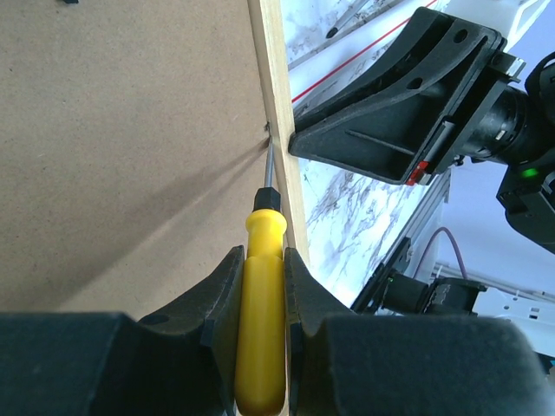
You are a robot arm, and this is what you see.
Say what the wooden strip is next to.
The wooden strip is along the edge of the flat brown board.
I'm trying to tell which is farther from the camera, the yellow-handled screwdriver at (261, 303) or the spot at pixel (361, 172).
The spot at pixel (361, 172).
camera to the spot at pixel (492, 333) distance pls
Depth: 0.033 meters.
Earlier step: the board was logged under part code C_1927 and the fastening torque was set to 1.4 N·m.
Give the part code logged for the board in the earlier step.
C_1927
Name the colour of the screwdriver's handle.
Yellow and black
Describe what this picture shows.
A wrist camera view shows a black gripper holding a screwdriver with its tip by a wood-edged brown board, while another black robot gripper is at the right against the wood.
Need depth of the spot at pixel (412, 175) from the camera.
The camera is 0.230 meters from the spot at pixel (412, 175).
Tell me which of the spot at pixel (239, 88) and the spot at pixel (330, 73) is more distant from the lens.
I think the spot at pixel (330, 73).
